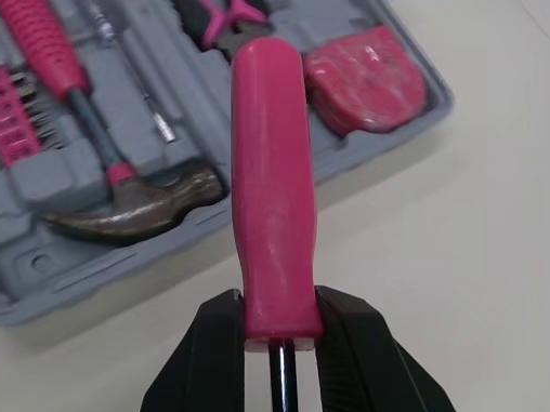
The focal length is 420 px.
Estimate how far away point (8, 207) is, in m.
0.17
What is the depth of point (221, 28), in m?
0.21
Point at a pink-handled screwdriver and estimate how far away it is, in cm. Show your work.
Position in the image: (272, 216)
Edge pixels: (244, 280), (312, 276)
Apparent size = sqrt((312 - 244)^2 + (280 - 276)^2) = 68 px
Actual size ≈ 1.5 cm
Depth = focal length * actual size / apparent size = 420 * 1.5 / 68 = 9.3 cm
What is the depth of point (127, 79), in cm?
19.1
